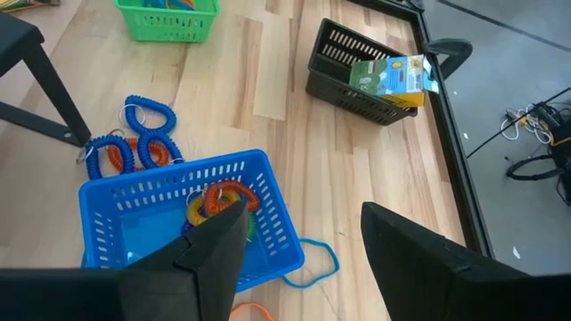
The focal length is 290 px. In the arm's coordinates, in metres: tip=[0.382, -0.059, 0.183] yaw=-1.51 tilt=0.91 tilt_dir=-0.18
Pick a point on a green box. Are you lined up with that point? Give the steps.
Green box: at (155, 25)
Where the gripper would land if lowered vertically: (234, 278)
Offset right in the picture ≈ -0.123 m
Offset up in the picture ≈ 0.271 m
Picture right, in the arm's axes = (cos(yaw), sin(yaw)) = (cos(-1.51), sin(-1.51)) = (0.061, -0.998)
Picture up, in the arm's axes = (-sin(yaw), cos(yaw)) = (0.998, 0.061)
Move = offset right × picture right + offset up × picture up = -0.123 × (0.061, -0.998) + 0.271 × (0.998, 0.061) = (0.263, 0.139) m
Goal = tip + move = (0.382, -0.059) + (0.263, 0.139) = (0.645, 0.080) m
Length of the move = √(0.263² + 0.139²) = 0.297 m
Lined up (within 0.02 m)? 0.297 ≥ 0.02, so no
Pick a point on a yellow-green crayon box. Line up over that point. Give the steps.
Yellow-green crayon box: at (393, 78)
Where the gripper would land if lowered vertically: (234, 278)
Offset right in the picture ≈ 0.176 m
Offset up in the picture ≈ 0.241 m
Picture right, in the arm's axes = (cos(yaw), sin(yaw)) = (cos(-1.51), sin(-1.51)) = (0.061, -0.998)
Picture up, in the arm's axes = (-sin(yaw), cos(yaw)) = (0.998, 0.061)
Move = offset right × picture right + offset up × picture up = 0.176 × (0.061, -0.998) + 0.241 × (0.998, 0.061) = (0.251, -0.161) m
Goal = tip + move = (0.382, -0.059) + (0.251, -0.161) = (0.633, -0.220) m
Length of the move = √(0.251² + (-0.161)²) = 0.298 m
Lined up to begin with (within 0.02 m)? 0.298 ≥ 0.02, so no
